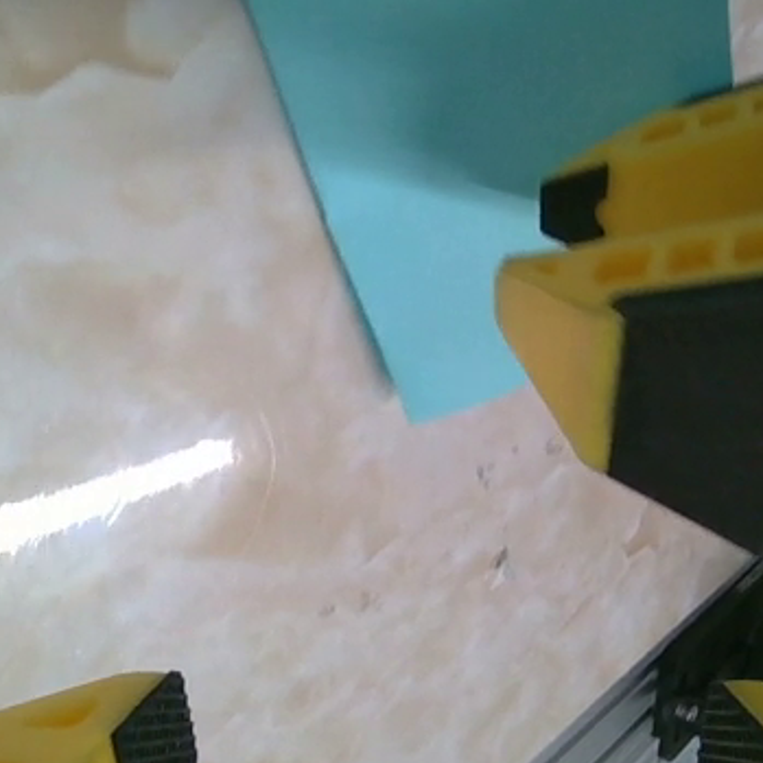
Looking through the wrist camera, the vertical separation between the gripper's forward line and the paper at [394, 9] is 67 millimetres up.
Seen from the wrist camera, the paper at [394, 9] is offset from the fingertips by 12 millimetres left.
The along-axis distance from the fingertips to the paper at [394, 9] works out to 145 millimetres.
